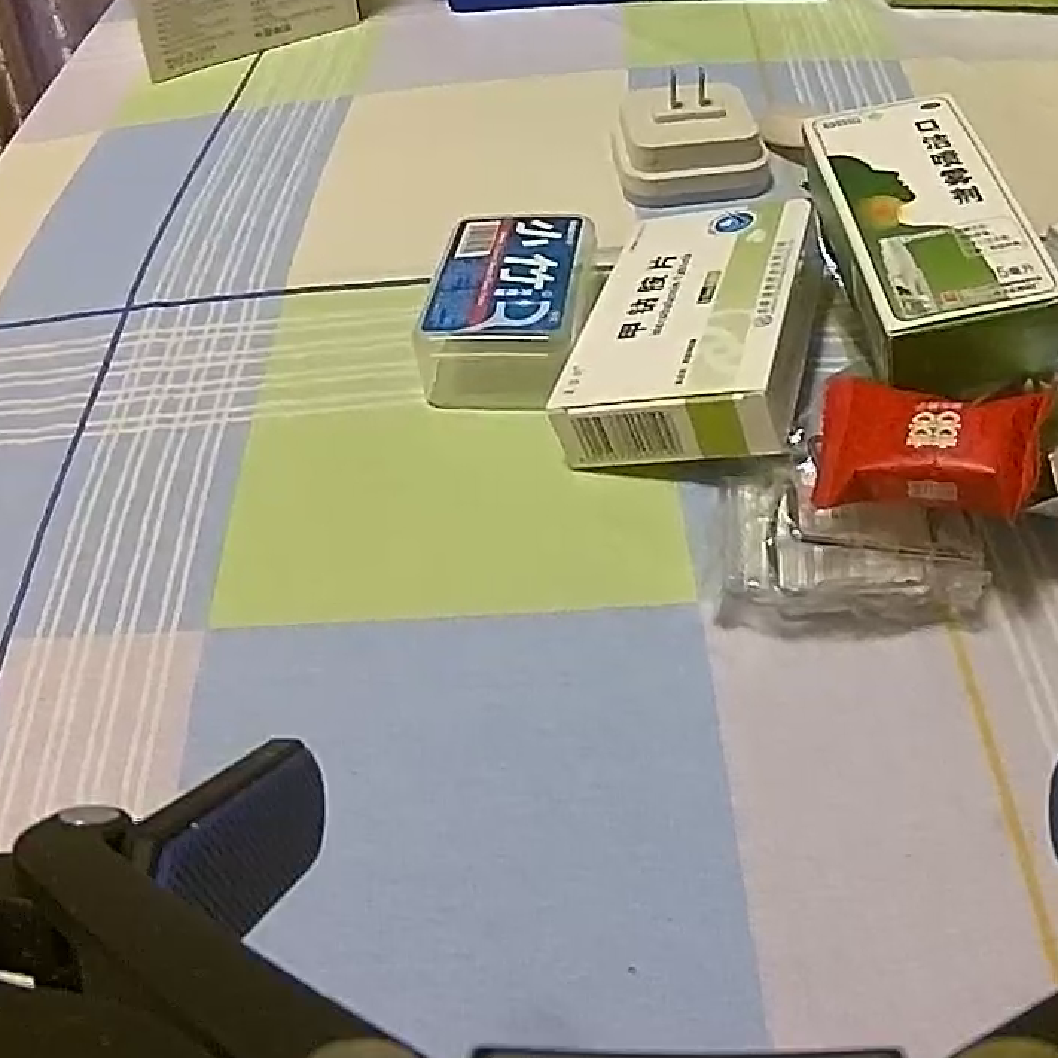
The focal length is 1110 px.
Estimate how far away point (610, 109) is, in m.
0.52
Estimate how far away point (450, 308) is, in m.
0.37
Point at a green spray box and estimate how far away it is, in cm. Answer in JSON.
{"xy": [930, 220], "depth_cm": 32.7}
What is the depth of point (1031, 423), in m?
0.29
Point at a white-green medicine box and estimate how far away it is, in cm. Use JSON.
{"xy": [692, 347], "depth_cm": 34.6}
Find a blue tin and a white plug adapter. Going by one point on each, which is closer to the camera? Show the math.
Blue tin: pixel (502, 302), depth ≈ 36.9 cm
White plug adapter: pixel (692, 143), depth ≈ 44.6 cm
Depths: 36.9 < 44.6
Answer: blue tin
